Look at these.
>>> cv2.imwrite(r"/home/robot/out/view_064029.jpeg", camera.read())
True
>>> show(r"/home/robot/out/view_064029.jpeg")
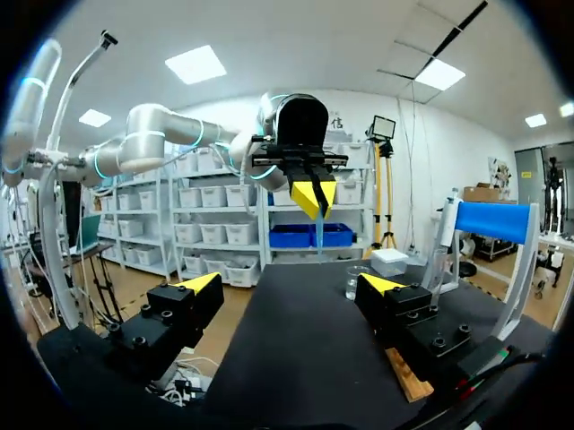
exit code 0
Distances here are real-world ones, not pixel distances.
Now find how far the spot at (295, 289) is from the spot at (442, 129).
3.52 m
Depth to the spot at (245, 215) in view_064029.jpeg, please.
2.44 m
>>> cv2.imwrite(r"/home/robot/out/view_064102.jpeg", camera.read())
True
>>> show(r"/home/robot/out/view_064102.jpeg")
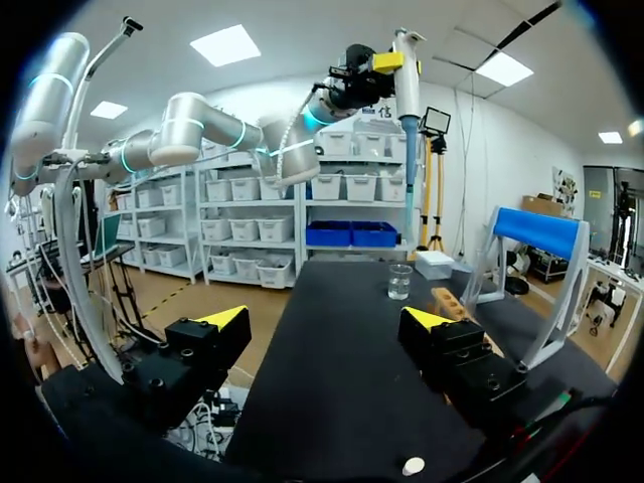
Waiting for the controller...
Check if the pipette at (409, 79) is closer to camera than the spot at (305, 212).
Yes
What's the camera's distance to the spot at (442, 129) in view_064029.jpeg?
2.27 m
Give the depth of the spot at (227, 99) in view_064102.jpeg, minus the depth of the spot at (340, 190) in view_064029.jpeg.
0.44 m
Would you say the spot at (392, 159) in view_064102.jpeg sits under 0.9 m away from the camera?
No
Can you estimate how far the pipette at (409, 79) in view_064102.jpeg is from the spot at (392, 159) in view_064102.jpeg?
1.79 m
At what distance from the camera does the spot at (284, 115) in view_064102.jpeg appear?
0.38 m
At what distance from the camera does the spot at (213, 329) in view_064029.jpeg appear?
1.24 m
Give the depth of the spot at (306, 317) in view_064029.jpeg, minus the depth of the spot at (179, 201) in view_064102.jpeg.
-1.68 m
